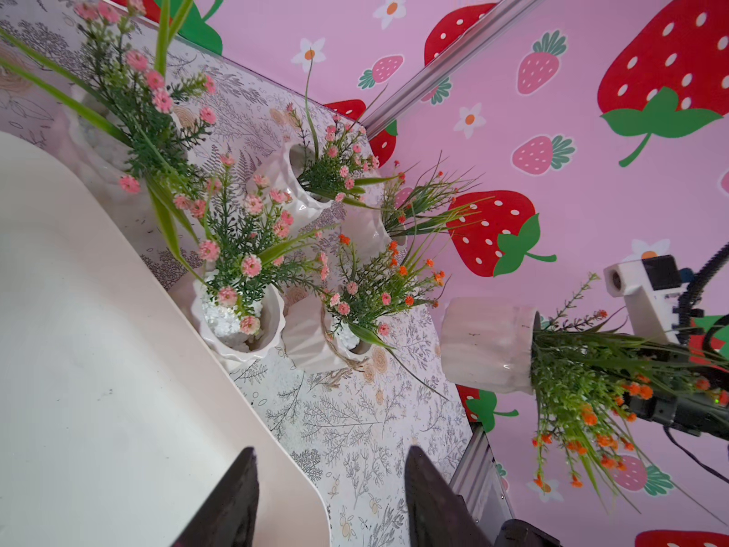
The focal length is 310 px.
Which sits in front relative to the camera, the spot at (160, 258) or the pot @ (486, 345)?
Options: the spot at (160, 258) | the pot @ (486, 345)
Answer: the spot at (160, 258)
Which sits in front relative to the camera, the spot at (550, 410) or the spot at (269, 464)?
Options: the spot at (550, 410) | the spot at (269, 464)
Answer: the spot at (269, 464)
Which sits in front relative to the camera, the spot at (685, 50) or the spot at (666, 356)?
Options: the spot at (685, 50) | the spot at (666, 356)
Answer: the spot at (666, 356)
